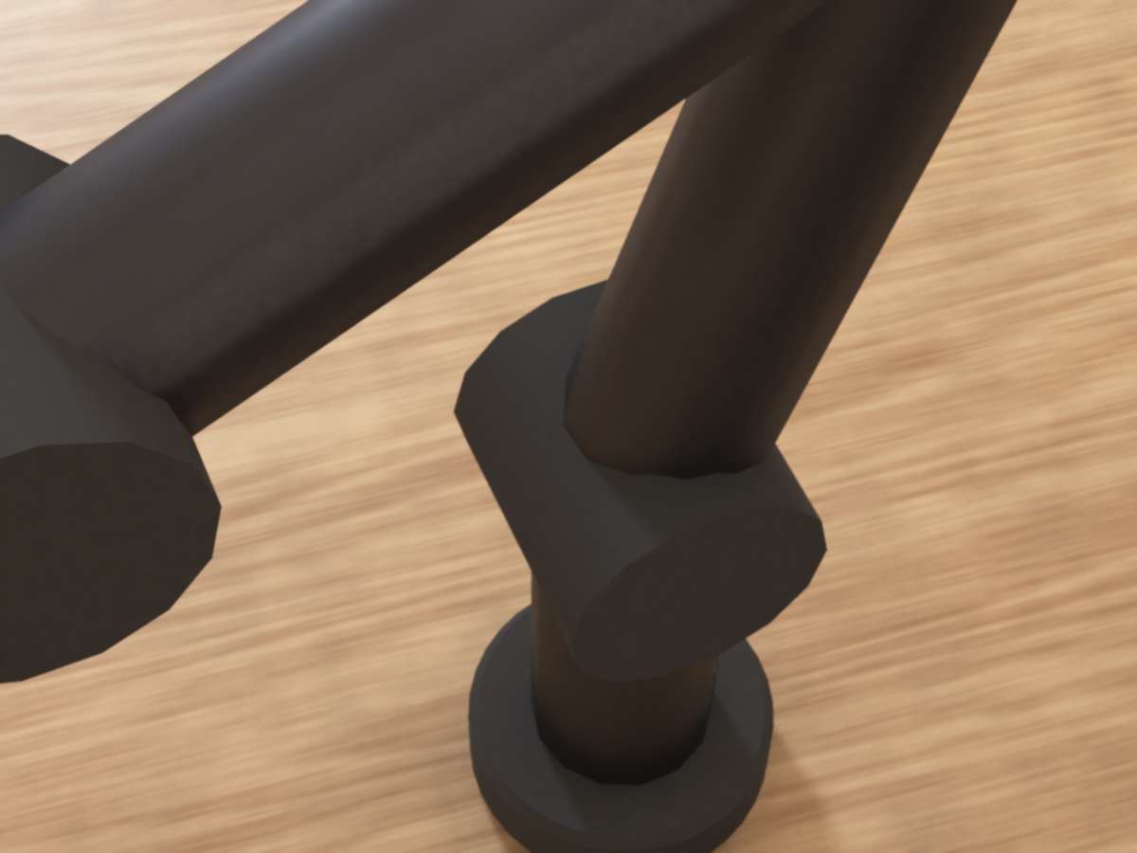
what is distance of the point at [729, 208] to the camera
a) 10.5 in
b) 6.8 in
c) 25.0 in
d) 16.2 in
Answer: c)
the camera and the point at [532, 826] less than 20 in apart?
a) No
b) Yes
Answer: a)
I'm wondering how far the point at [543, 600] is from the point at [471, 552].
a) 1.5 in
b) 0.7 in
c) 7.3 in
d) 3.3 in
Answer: c)
